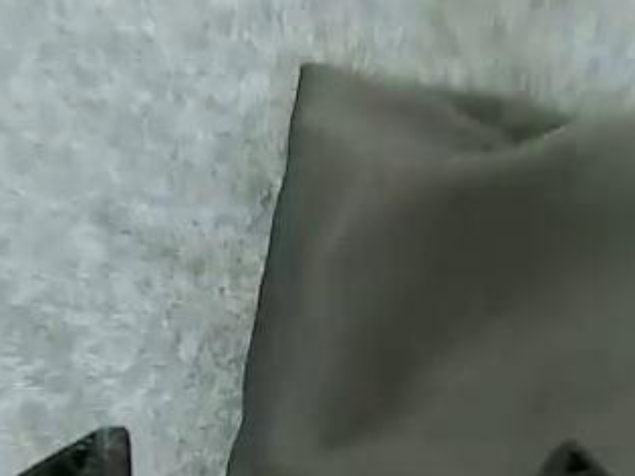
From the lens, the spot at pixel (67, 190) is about 20 centimetres away.
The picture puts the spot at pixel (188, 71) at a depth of 21 centimetres.
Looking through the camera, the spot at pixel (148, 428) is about 20 centimetres away.
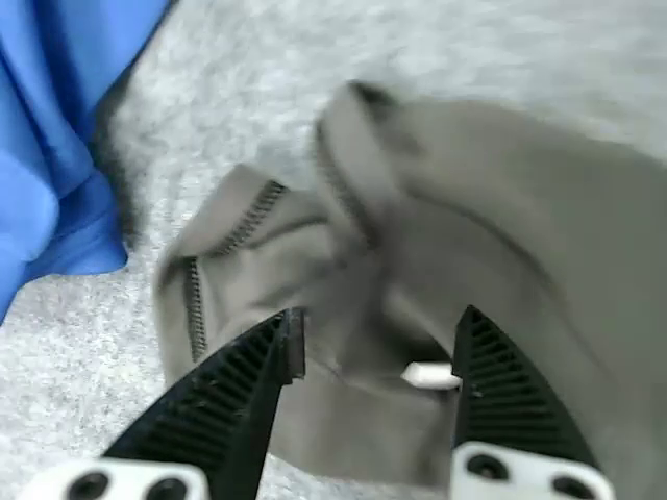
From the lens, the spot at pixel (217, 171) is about 16 centimetres away.
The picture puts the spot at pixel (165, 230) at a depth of 17 centimetres.
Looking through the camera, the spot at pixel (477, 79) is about 14 centimetres away.
